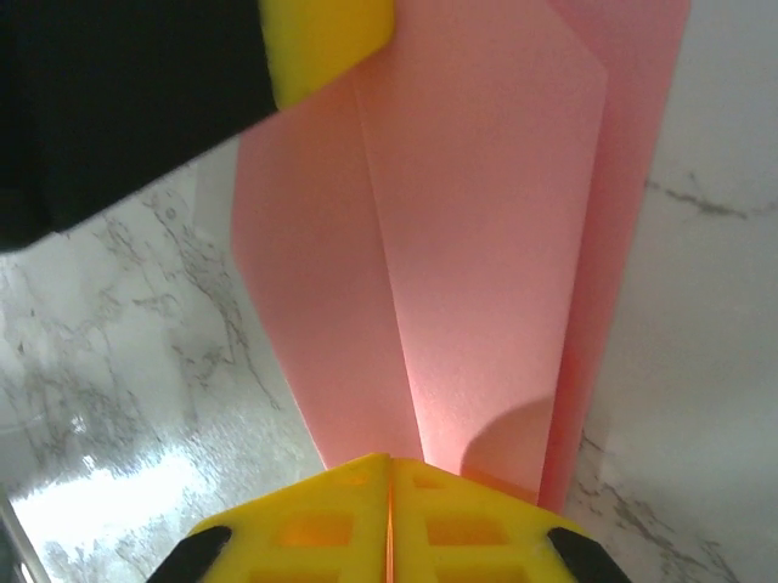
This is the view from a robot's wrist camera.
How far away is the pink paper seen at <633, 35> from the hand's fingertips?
3.4 inches
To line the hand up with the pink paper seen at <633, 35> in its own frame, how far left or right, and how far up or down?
right 1.4 inches, up 3.0 inches
